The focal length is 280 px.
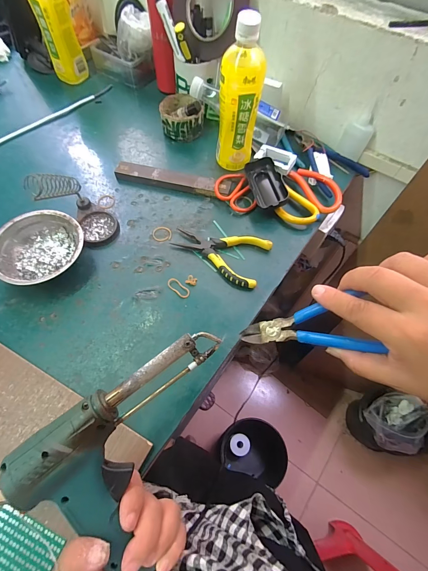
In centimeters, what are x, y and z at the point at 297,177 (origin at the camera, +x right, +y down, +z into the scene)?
(14.4, -18.6, 50.7)

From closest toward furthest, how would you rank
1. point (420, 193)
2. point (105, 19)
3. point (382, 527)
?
point (420, 193) < point (105, 19) < point (382, 527)

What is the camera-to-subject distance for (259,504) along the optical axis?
31.8cm

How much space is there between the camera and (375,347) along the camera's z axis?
8.36 inches

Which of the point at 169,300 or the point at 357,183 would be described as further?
the point at 357,183

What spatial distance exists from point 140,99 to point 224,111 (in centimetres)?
28.9

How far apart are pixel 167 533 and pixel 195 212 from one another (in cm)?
41.8

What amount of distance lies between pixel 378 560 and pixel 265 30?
3.626 feet

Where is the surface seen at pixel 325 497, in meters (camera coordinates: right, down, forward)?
(0.346, 0.662, 0.856)

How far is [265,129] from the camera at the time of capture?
57.0 cm

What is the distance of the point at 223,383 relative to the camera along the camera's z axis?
39.78 inches

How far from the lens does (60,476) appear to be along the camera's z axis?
19.2 centimetres

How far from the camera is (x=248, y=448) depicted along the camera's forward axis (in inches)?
34.10

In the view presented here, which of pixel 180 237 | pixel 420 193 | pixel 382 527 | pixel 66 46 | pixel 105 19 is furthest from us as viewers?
pixel 382 527

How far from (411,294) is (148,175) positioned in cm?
44.2

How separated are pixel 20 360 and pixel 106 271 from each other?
0.532 feet

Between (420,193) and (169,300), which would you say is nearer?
(169,300)

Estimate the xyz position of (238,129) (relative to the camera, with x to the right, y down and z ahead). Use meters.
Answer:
(0.038, -0.247, 0.467)

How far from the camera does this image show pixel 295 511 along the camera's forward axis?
83.7 centimetres

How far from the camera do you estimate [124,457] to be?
0.301 metres

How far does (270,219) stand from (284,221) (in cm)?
2.3

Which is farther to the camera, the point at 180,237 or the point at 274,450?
the point at 274,450

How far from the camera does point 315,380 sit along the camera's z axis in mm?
1021
